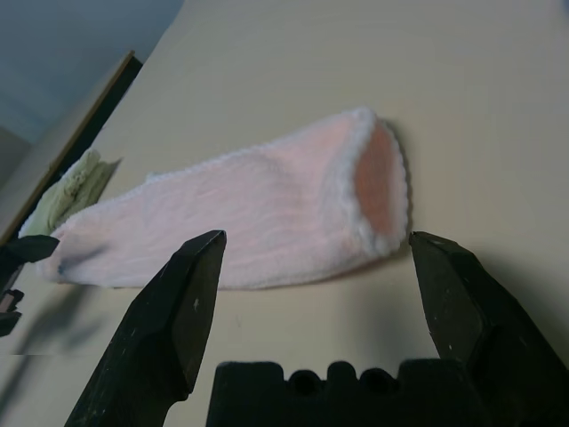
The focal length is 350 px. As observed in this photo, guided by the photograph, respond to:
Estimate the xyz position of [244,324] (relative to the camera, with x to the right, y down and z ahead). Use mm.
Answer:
(-21, 62, 199)

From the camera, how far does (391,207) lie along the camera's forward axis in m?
0.172

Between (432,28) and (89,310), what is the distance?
15.28 inches

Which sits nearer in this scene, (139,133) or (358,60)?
(358,60)

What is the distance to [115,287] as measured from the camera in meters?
0.336

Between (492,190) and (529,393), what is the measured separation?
9.9 cm

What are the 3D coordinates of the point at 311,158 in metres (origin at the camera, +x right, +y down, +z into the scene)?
(0.020, -0.037, 0.232)

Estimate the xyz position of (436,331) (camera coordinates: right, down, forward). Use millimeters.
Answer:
(46, 34, 103)

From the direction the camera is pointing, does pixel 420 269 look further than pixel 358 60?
No

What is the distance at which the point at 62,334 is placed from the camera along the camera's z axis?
361 millimetres

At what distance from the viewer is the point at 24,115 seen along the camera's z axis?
5.921 feet

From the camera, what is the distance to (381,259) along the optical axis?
6.49 inches

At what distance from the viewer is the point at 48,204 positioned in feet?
1.738

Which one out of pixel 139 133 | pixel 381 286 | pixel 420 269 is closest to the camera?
pixel 420 269

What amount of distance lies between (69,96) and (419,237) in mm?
2063

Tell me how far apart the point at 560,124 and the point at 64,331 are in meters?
0.437

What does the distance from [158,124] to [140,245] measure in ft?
0.953

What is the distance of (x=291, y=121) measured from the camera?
28.7 cm

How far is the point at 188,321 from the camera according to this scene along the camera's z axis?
93 mm

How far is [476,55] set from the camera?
0.195 m

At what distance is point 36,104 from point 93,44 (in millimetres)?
515

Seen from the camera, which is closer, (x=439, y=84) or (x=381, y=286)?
(x=381, y=286)

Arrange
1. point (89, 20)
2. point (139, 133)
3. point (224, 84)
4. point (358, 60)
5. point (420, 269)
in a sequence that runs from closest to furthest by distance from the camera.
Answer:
1. point (420, 269)
2. point (358, 60)
3. point (224, 84)
4. point (139, 133)
5. point (89, 20)
